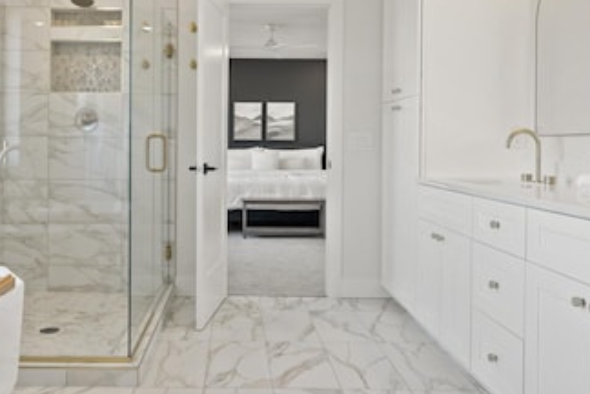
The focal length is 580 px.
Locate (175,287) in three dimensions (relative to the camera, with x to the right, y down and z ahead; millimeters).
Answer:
(-832, 615, 4025)

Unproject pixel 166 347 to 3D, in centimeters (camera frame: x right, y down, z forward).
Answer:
(-68, 78, 307)

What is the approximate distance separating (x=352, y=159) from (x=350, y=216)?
39 cm

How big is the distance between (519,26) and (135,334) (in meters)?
2.57

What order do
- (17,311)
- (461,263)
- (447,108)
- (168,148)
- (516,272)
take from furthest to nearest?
(168,148) → (447,108) → (461,263) → (516,272) → (17,311)

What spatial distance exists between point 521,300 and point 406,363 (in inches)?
38.5

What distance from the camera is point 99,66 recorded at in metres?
3.16

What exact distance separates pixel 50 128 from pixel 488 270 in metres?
2.40

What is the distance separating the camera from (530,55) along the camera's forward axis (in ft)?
10.6

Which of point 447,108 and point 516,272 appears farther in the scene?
point 447,108

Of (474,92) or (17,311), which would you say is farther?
(474,92)

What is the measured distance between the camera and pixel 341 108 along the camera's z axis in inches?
158

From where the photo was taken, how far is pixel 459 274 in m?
2.72

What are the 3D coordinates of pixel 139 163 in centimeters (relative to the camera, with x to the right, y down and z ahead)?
(-83, -18, 304)

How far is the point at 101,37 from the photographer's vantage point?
3.16 metres

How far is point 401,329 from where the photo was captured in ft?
11.6

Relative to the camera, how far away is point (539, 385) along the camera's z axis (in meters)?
2.07

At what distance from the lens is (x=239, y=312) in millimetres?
3735

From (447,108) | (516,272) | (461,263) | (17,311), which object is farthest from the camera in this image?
(447,108)

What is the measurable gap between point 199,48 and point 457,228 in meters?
1.64

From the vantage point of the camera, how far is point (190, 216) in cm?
399

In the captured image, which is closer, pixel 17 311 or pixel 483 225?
pixel 17 311

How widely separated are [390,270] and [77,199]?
1.99m
